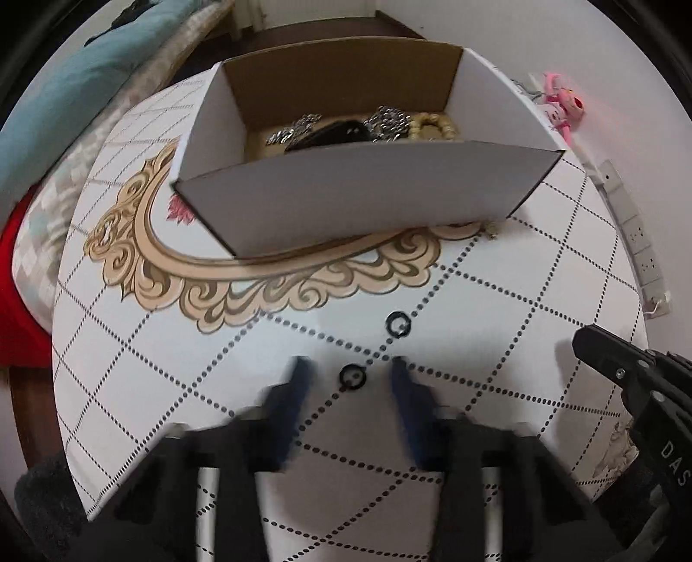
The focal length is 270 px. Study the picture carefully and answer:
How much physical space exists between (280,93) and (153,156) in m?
0.139

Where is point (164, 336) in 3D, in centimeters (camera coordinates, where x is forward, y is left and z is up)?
(13.0, 10.9, -2.5)

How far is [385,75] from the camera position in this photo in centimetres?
14.2

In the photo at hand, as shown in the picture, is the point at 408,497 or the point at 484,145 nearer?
the point at 484,145

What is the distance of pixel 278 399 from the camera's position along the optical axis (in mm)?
88

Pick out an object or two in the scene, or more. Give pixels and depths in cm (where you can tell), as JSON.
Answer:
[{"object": "box", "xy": [347, 199], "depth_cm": 11.0}, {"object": "table", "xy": [497, 302], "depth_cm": 13.5}, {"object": "white tablecloth", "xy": [224, 414]}]

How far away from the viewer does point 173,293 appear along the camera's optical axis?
13.8cm

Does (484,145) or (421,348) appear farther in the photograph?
(421,348)

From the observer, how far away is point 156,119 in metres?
0.195

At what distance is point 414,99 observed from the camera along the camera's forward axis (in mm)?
165

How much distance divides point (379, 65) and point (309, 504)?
10.82 inches

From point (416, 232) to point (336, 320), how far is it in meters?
0.068

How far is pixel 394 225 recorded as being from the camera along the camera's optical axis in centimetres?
13.9

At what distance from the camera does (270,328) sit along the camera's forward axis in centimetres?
13.2

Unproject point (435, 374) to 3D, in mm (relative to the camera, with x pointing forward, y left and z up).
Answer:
(125, -45, -41)

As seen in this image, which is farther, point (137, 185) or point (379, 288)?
point (137, 185)

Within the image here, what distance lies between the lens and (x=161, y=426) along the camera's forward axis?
115 millimetres

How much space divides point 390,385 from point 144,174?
0.258 m
